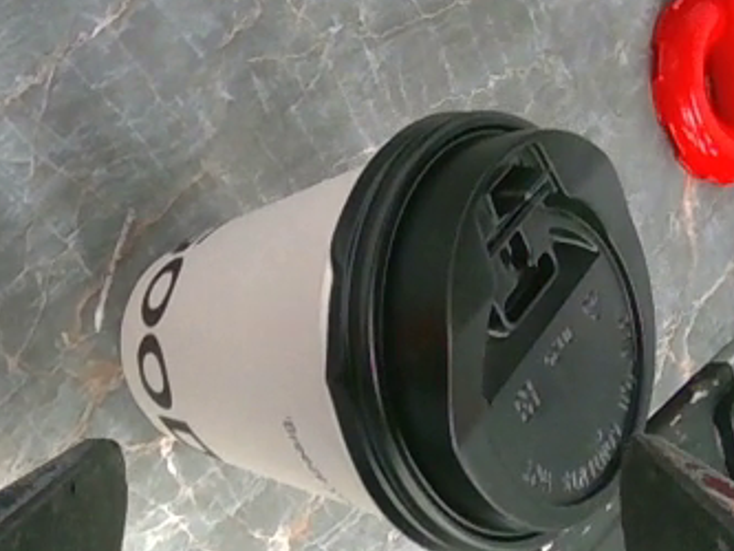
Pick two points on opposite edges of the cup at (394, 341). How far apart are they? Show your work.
Physical span ≈ 8.2 cm
Edge pixels: (329, 496), (492, 112)
Apparent span = sqrt((492 - 329)^2 + (496 - 112)^2) = 417 px
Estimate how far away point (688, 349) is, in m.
0.443
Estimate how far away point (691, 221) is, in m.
0.445
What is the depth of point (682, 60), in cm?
42.4
